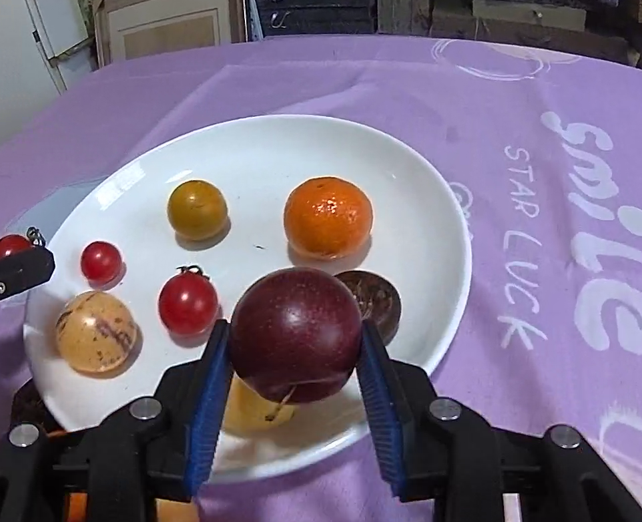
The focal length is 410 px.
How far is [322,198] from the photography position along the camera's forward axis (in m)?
0.209

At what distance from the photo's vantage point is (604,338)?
0.184 metres

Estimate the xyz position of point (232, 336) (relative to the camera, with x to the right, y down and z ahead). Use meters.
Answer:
(-0.025, 0.022, 0.116)

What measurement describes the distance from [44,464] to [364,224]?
181 mm

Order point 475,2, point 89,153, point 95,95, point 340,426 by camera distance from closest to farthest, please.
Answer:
point 340,426, point 89,153, point 95,95, point 475,2

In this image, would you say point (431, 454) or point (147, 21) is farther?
point (147, 21)

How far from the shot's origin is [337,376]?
0.369 ft

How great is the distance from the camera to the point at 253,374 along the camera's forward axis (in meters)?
0.113

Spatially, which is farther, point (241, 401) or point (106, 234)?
point (106, 234)

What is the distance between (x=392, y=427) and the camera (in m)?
0.080

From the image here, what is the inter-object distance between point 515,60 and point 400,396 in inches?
19.12

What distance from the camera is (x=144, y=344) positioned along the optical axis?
21.0cm

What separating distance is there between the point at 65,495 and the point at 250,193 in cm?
24.4

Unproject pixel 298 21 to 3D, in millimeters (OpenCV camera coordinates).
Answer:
(-62, -769, 1156)

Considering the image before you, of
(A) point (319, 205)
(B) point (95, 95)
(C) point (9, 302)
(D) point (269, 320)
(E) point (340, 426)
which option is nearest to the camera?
(D) point (269, 320)

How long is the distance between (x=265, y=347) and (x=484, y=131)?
29.4 centimetres

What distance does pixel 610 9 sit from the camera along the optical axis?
779 millimetres

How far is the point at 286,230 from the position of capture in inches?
8.72

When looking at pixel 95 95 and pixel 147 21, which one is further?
pixel 147 21

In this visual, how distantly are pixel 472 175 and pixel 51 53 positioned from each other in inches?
60.24

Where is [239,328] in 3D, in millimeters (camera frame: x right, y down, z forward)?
(-23, 19, 115)

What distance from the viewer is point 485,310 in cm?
20.4

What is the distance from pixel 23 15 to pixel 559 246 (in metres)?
1.607
